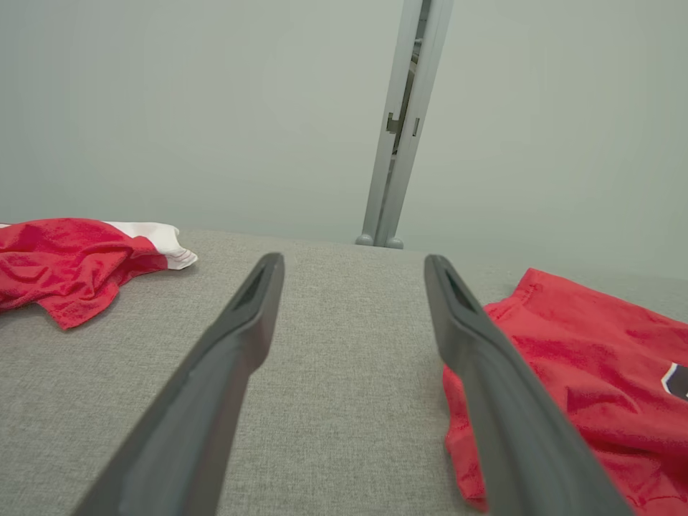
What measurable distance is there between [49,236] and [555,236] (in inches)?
37.04

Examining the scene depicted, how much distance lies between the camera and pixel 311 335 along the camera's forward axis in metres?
0.28

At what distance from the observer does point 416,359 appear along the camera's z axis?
279 millimetres

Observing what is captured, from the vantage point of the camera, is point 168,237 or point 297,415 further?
point 168,237

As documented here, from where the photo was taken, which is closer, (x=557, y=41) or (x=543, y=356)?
(x=543, y=356)

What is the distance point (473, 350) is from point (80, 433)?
22.7 cm

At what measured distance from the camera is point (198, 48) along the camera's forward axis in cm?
58.3

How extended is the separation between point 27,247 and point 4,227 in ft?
0.09

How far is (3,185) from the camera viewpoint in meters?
0.67

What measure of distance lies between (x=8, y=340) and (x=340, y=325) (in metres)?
0.25

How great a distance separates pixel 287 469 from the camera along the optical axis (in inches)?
7.69

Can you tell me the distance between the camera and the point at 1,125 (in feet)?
2.00

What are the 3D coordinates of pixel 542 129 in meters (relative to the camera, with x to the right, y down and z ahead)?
(0.405, -0.263, 0.700)

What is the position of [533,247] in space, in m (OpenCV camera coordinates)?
(0.461, -0.026, 0.845)

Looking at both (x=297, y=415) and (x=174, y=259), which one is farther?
(x=174, y=259)

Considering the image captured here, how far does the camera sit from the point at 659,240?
0.87 meters

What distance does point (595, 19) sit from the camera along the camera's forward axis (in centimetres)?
60.7
